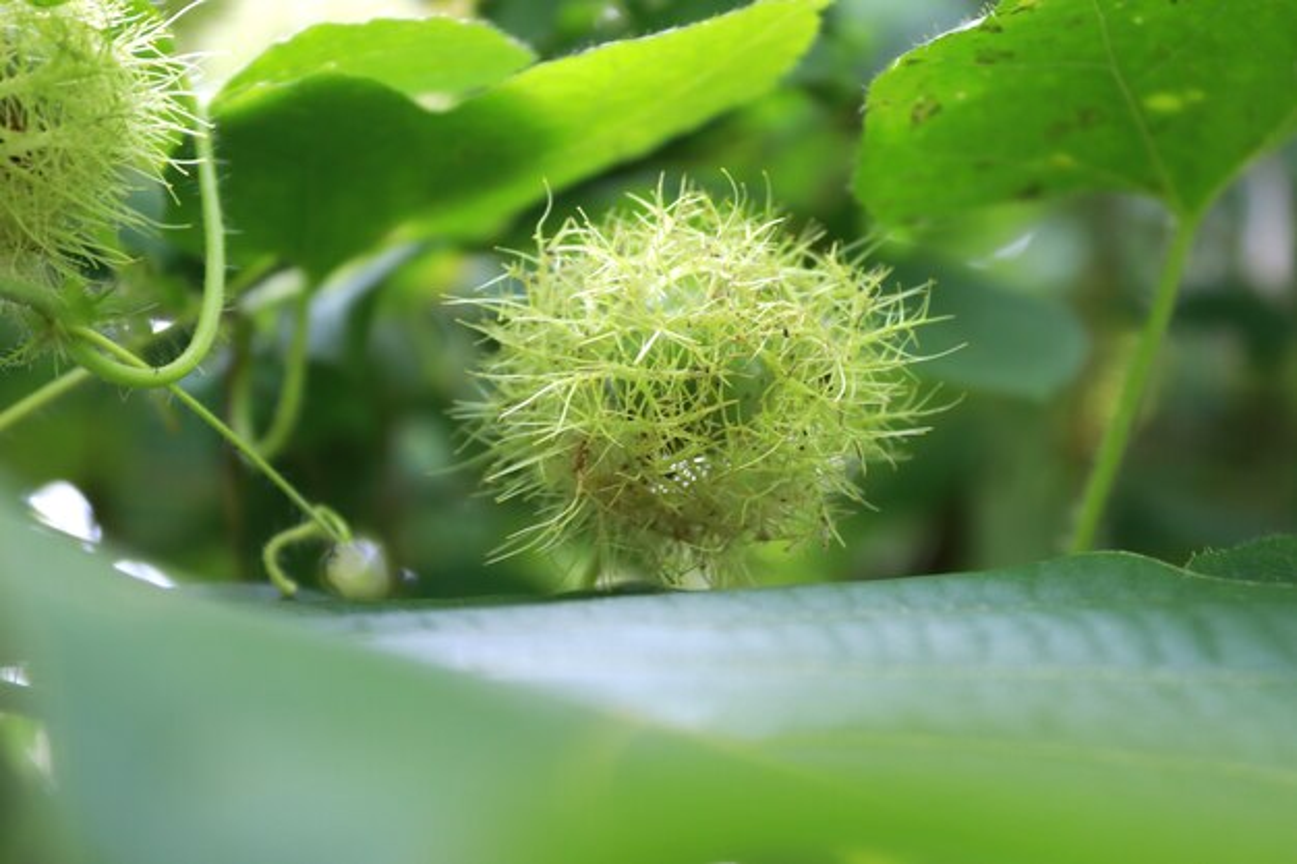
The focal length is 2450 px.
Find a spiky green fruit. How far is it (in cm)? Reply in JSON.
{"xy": [690, 384], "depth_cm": 20.4}
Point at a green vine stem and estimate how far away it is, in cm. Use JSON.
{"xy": [1132, 390], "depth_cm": 22.8}
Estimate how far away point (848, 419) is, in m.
0.210
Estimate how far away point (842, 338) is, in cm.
21.2
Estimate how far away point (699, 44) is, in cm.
22.1
